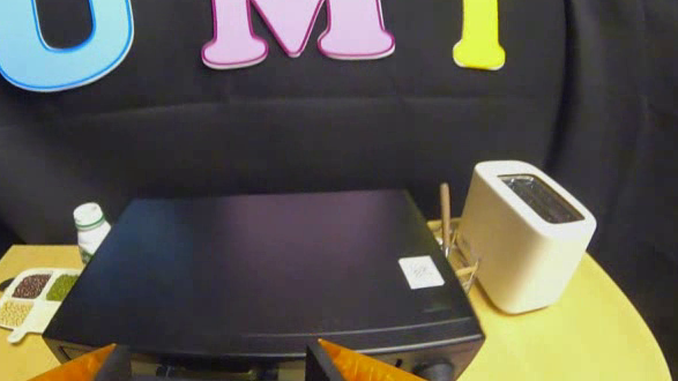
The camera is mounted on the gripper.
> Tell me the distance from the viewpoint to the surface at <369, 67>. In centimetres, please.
68.6 centimetres
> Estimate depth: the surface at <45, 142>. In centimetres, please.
54.6 centimetres
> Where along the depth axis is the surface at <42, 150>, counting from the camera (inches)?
21.7 inches
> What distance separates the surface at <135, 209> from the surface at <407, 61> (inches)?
22.9 inches
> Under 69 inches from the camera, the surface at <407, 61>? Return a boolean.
true
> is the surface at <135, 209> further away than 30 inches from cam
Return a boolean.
false
